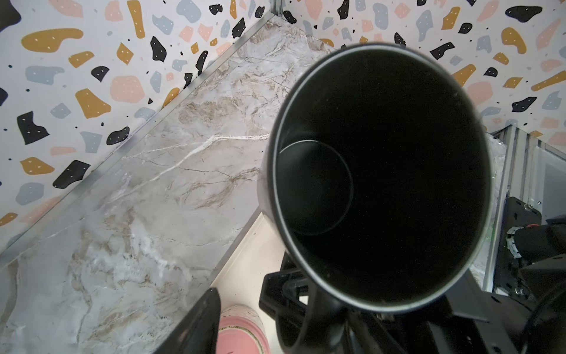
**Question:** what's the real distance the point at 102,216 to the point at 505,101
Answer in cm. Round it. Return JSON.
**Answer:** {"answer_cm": 93}

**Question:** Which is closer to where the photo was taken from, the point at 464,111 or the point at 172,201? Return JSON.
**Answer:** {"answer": "point at 464,111"}

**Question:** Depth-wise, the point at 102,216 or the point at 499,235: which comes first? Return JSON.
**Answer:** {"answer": "point at 102,216"}

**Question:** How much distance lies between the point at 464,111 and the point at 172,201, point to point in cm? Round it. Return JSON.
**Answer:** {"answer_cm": 40}

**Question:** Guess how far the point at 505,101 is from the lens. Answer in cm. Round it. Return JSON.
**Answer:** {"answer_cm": 50}

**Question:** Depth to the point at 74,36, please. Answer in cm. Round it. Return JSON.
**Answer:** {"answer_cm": 28}

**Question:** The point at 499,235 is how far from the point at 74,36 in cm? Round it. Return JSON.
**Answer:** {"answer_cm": 81}

